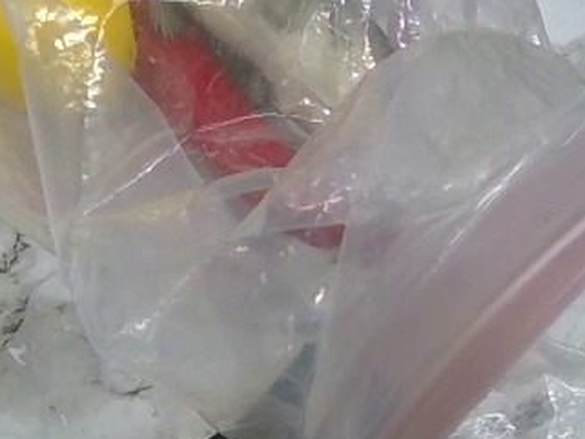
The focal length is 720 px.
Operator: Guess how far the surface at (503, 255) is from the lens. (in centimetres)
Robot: Approximately 7.6 cm.
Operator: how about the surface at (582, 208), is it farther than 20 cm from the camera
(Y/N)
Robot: N
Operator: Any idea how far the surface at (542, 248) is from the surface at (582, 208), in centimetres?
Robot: approx 0.7 cm
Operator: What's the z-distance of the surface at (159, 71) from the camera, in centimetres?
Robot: 21.7 cm.
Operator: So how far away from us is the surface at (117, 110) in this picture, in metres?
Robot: I'd say 0.203 m.
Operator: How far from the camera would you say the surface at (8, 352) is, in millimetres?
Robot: 232 mm or so.
